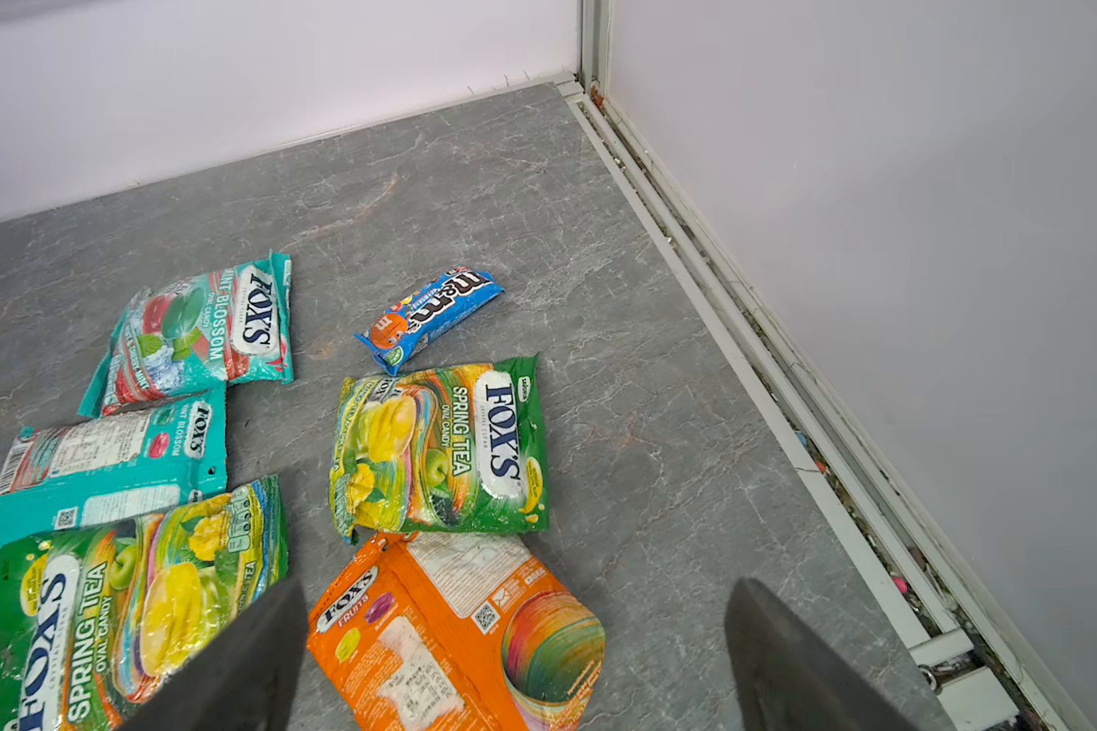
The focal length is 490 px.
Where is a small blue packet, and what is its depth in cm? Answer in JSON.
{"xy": [435, 309], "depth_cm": 39.3}
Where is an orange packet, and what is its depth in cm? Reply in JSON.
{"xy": [455, 643], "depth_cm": 25.9}
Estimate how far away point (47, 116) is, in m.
0.538
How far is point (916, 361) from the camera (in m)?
0.325
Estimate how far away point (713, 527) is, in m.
0.315
